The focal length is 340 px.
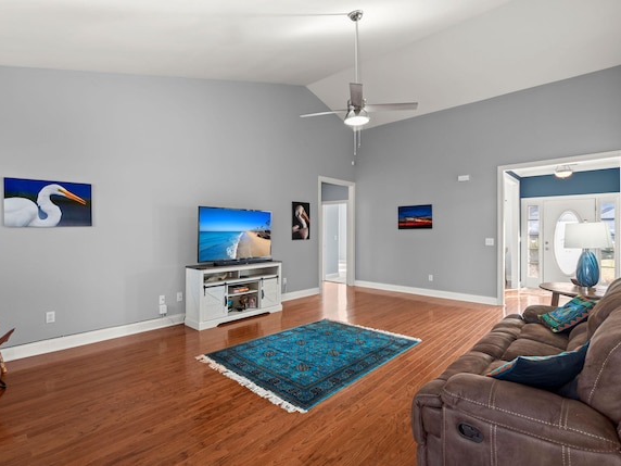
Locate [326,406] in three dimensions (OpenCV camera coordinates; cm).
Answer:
(11, 124, 241)

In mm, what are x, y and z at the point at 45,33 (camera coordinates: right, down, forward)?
(-2213, -1665, 2802)

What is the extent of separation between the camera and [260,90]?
5479mm

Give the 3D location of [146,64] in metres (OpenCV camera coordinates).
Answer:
(-1.87, -1.92, 3.84)

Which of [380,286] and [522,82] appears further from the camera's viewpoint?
[380,286]

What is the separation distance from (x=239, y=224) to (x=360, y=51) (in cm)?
290

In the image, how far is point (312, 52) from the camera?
4.35 metres

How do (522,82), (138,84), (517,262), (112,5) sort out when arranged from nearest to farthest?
(112,5)
(138,84)
(522,82)
(517,262)

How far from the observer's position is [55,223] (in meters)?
3.53

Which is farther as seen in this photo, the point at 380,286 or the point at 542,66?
the point at 380,286

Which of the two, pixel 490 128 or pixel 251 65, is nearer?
pixel 251 65

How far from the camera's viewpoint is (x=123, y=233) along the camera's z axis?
4.01 m

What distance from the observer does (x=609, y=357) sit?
1181mm

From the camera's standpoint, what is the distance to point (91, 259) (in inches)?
148

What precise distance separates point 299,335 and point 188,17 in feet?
11.2

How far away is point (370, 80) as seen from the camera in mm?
5683

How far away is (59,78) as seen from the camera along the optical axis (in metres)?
3.54

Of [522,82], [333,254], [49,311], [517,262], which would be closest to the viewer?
[49,311]

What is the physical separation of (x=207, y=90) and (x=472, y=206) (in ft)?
15.3

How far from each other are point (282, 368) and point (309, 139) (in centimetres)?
447

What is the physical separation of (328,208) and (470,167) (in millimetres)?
4403

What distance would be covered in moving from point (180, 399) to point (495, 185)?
5.47 metres

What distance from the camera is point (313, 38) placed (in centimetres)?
389
